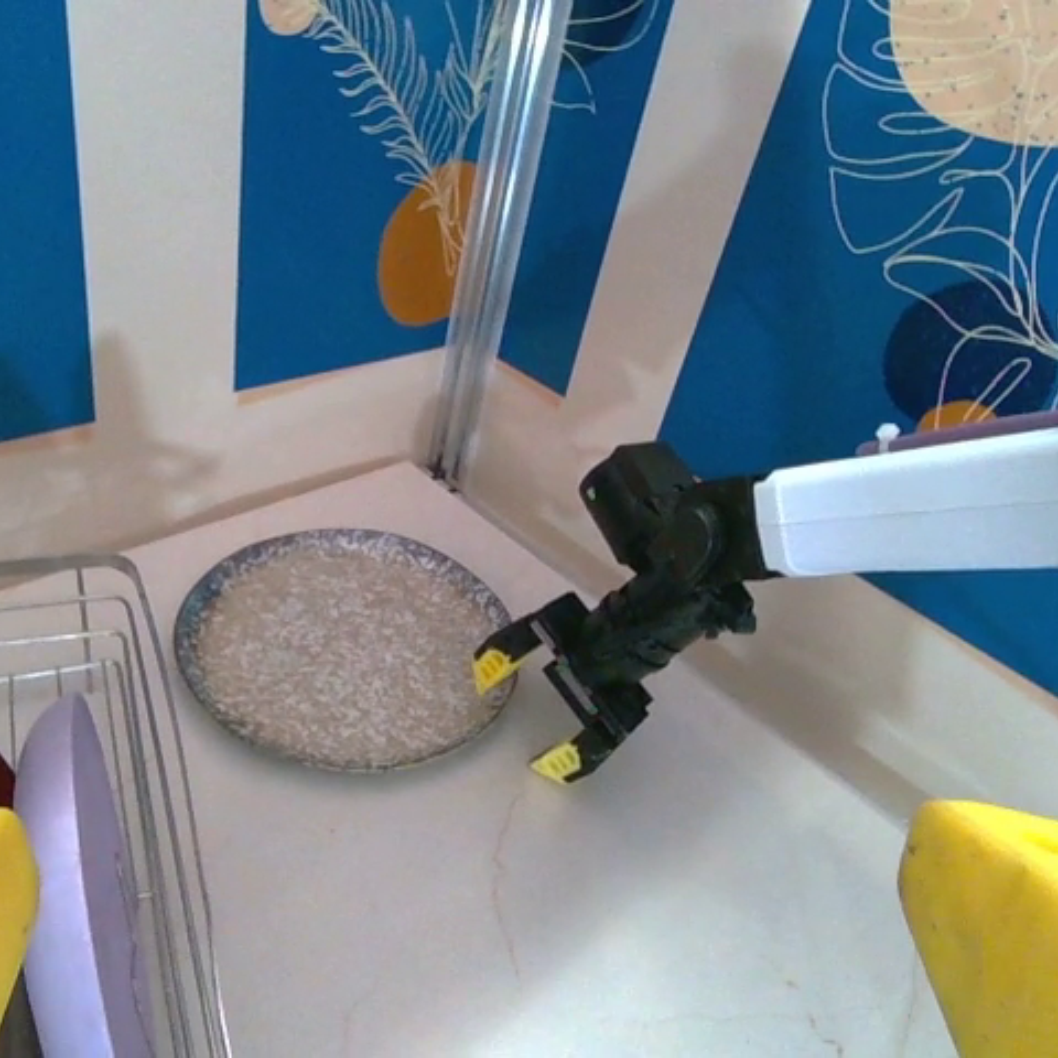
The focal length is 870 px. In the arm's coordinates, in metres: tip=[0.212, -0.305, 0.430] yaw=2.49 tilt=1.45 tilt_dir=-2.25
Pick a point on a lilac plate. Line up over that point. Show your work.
Lilac plate: pixel (71, 871)
Where the gripper would land: below the picture
Error right in the picture ≈ -0.101 m
Error up in the picture ≈ 0.129 m
Picture right, in the arm's axes = (cos(yaw), sin(yaw)) = (cos(2.49), sin(2.49)) = (-0.795, 0.606)
Picture up, in the arm's axes = (-sin(yaw), cos(yaw)) = (-0.606, -0.795)
Move = error right × picture right + error up × picture up = -0.101 × (-0.795, 0.606) + 0.129 × (-0.606, -0.795) = (0.002, -0.164) m
Target = tip + move = (0.212, -0.305) + (0.002, -0.164) = (0.214, -0.469) m
Length of the move = √(0.002² + (-0.164)²) = 0.164 m
Lined up already (within 0.02 m)? 0.164 ≥ 0.02, so no
